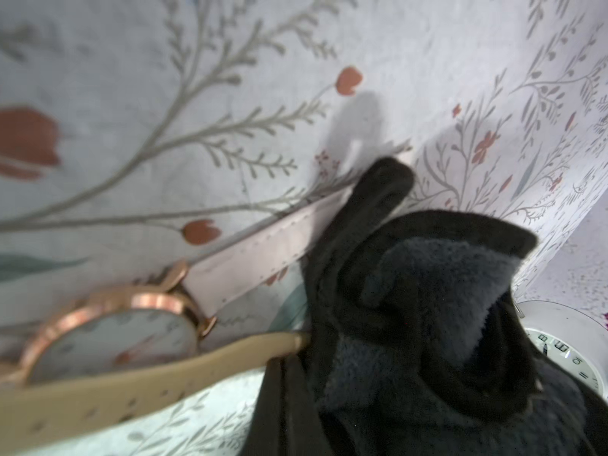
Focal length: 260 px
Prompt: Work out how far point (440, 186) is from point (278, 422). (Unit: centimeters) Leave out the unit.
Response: 9.5

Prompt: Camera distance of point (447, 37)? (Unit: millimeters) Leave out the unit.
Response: 70

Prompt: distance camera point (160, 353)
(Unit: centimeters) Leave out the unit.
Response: 6.4

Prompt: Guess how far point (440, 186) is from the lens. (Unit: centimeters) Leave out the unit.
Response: 10.5

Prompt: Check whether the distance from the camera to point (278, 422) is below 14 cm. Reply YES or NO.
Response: YES.

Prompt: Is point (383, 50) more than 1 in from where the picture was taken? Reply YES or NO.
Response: YES.

